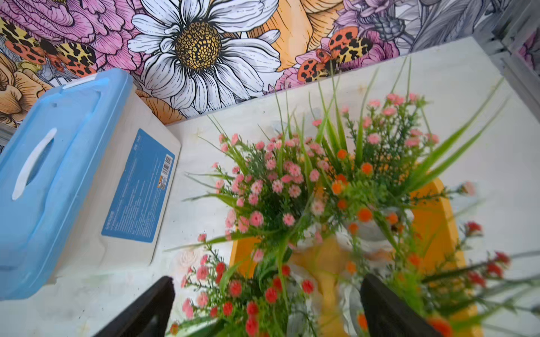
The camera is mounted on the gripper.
From the tips of the fingers, how far is it to the potted gypsophila near column 271, row 187?
a. 716 millimeters
b. 95 millimeters
c. 366 millimeters
d. 187 millimeters
b

